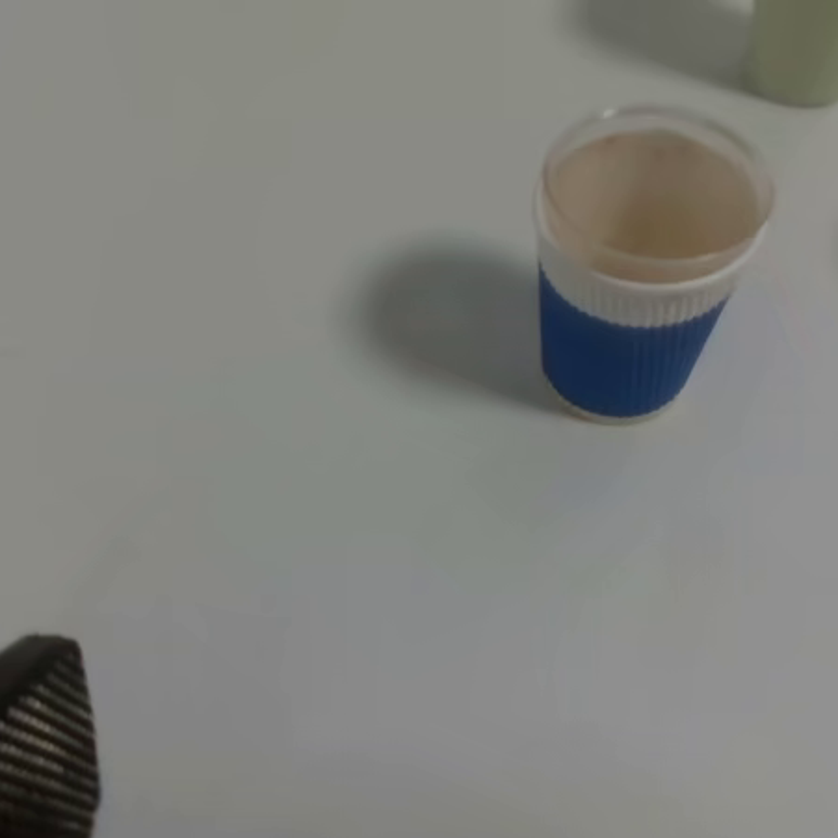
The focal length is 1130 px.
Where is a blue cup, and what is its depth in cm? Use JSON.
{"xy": [627, 314], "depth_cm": 22.7}
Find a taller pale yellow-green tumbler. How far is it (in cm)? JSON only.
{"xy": [809, 51], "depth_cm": 30.6}
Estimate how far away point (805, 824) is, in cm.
21.5
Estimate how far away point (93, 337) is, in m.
0.281
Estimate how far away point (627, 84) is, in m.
0.329
